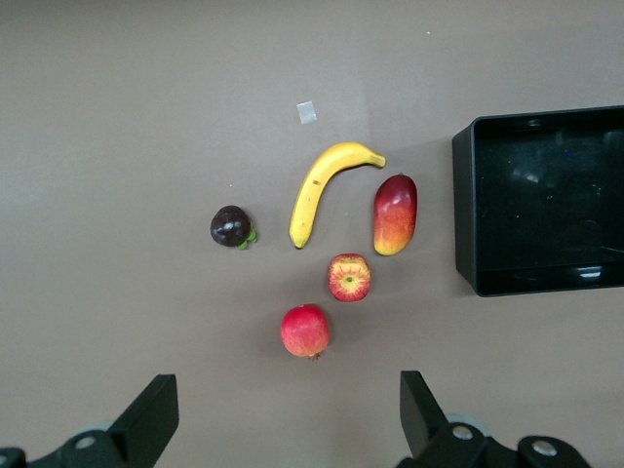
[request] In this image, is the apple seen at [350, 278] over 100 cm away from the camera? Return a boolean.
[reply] false
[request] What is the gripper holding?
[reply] Nothing
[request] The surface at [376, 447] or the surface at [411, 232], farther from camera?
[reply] surface at [376, 447]
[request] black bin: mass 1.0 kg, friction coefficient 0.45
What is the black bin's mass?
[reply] 1.0 kg
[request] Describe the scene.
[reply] Several pieces of produce, including a long curved yellow one and some red ones, lie on a plain grey-beige surface. A black bin sits at the right edge, and two dark gripper fingers reach in from the bottom. A small pale square lies near the top centre.
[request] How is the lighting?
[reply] The lighting is soft and fairly even, with faint shadows and slightly darker corners.
